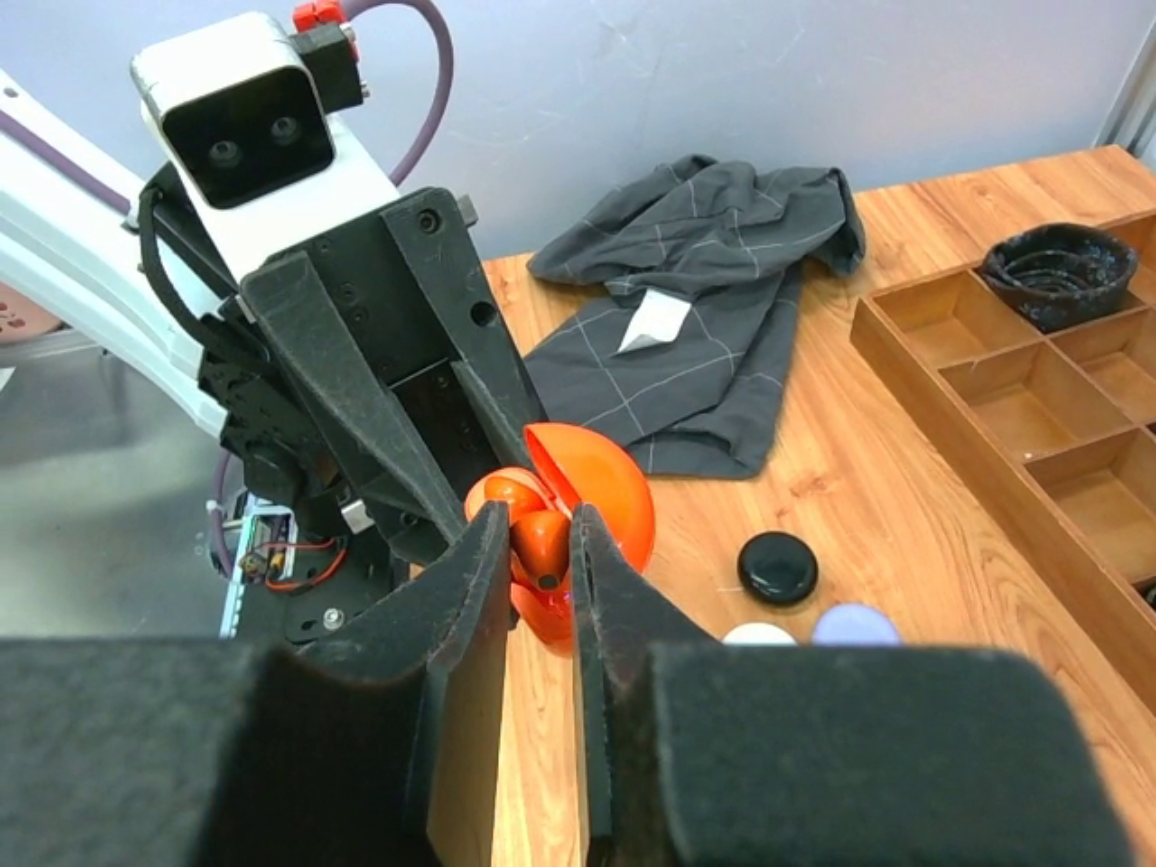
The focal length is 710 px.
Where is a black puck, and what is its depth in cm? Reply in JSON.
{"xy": [777, 560], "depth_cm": 43.4}
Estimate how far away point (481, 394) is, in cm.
20.2
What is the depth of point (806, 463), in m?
0.499
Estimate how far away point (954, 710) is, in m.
0.032
